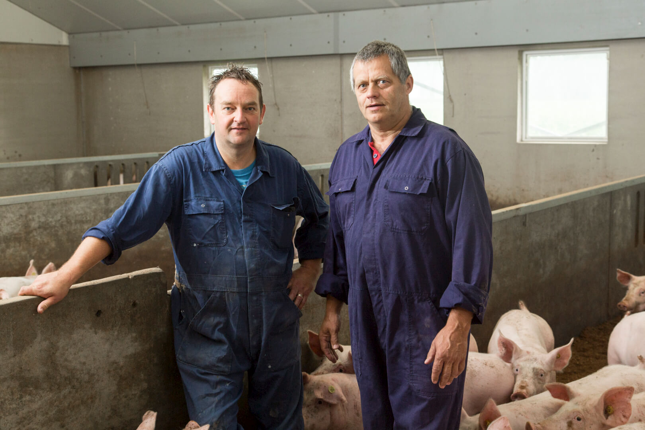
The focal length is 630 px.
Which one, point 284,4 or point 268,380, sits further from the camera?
point 284,4

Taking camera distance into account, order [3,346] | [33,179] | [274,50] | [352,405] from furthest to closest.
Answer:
[274,50] → [33,179] → [352,405] → [3,346]

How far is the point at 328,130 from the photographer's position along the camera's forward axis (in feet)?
32.6

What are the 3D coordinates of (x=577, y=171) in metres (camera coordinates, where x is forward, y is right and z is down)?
(8.05, 3.24, -0.56)

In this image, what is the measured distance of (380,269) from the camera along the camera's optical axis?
85.7 inches

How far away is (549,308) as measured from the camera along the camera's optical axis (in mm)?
4812

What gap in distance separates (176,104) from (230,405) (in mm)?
9527

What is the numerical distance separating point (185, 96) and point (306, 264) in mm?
9052

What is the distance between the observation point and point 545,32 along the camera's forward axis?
788cm

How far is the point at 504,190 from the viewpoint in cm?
859

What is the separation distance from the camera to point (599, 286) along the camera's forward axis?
5.32 m

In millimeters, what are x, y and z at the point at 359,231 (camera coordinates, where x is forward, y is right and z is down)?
(2230, 131, 60)

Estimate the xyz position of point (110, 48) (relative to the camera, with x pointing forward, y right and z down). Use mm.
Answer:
(11695, -3912, -3073)

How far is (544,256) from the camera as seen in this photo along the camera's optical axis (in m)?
4.71

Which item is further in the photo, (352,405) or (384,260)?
(352,405)

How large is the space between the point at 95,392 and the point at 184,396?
0.40 metres

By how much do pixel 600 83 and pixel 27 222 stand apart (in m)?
6.90

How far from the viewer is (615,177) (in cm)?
775

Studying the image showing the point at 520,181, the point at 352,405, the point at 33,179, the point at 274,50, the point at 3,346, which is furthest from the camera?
the point at 274,50

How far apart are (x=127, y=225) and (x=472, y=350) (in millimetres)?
2315

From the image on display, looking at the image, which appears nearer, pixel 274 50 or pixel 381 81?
pixel 381 81

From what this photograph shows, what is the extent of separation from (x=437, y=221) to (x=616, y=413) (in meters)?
1.38

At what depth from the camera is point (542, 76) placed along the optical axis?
8.39m
